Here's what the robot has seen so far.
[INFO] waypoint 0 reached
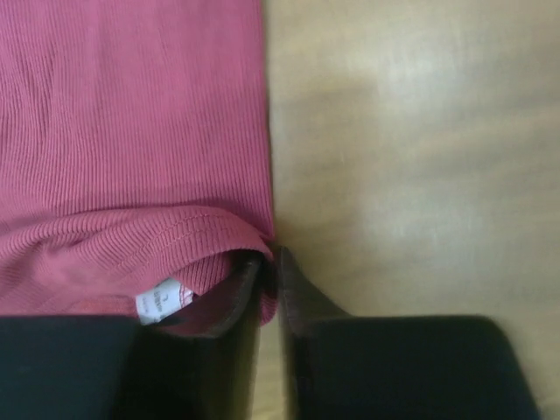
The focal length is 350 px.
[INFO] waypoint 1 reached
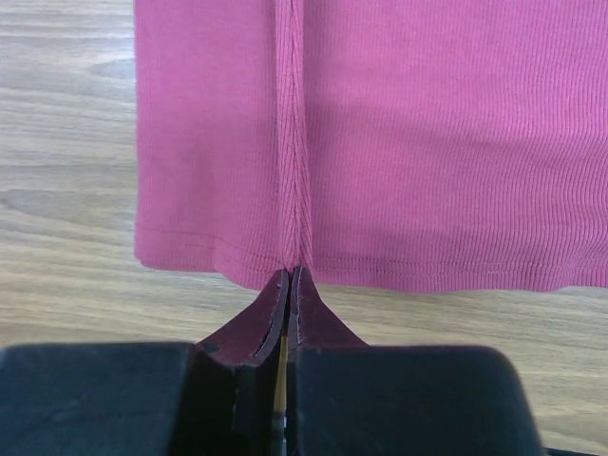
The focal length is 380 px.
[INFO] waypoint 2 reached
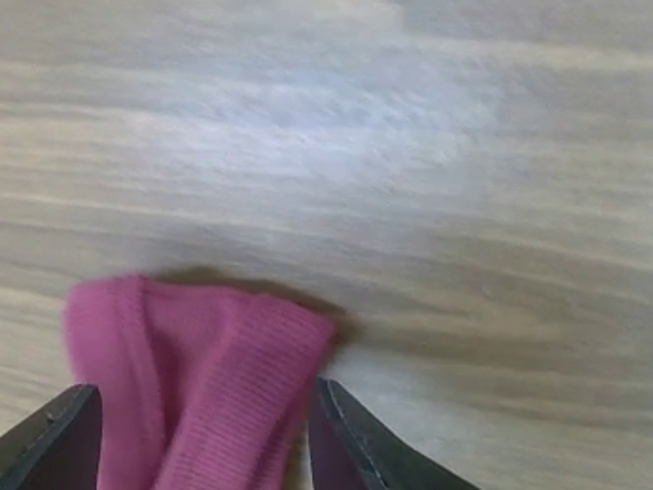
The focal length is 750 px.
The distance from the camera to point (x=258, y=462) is 0.194 meters.
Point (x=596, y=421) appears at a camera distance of 0.174 meters.
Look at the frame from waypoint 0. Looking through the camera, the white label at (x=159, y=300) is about 0.146 meters away.
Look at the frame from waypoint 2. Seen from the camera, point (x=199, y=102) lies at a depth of 0.195 meters.
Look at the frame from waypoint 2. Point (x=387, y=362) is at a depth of 0.188 meters.
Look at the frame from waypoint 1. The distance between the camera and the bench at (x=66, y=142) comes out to 0.191 meters.
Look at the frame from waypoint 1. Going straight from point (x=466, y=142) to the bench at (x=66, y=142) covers 0.196 meters.
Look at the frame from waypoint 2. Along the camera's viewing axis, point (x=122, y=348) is 0.195 meters out.
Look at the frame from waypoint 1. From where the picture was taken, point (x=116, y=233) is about 0.201 meters away.
